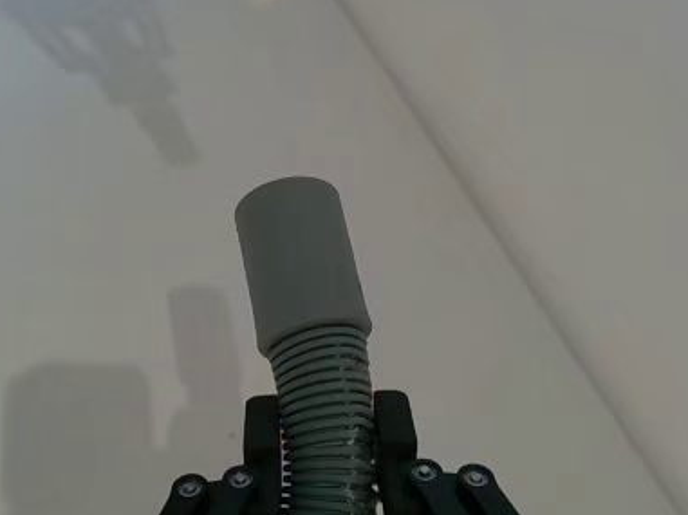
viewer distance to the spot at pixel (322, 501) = 14.7 cm
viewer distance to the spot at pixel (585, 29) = 45.0 cm
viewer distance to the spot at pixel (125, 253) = 33.0 cm
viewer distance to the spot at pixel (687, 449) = 46.6 cm
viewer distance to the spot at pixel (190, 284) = 34.0 cm
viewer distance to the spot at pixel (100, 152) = 35.3 cm
